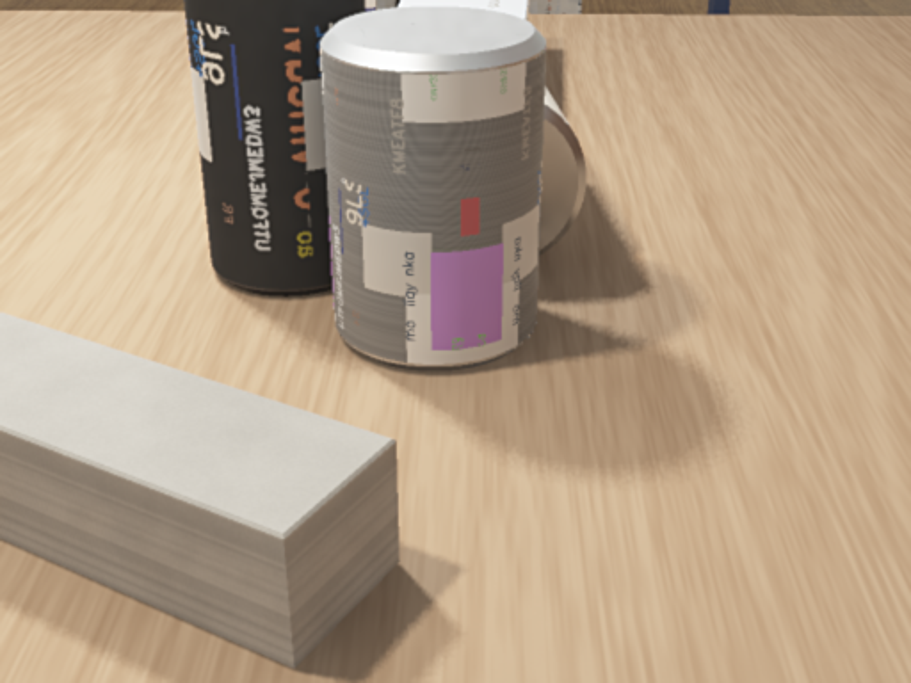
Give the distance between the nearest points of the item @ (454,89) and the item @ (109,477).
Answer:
8.6 cm
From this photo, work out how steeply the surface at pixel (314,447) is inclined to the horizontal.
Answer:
0°
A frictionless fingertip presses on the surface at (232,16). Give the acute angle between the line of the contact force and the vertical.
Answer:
90°
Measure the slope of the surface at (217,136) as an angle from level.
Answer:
90°
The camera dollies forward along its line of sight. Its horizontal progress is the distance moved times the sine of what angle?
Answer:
62°
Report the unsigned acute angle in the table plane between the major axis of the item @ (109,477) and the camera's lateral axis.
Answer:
30°
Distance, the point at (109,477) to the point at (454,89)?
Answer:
15.6 cm
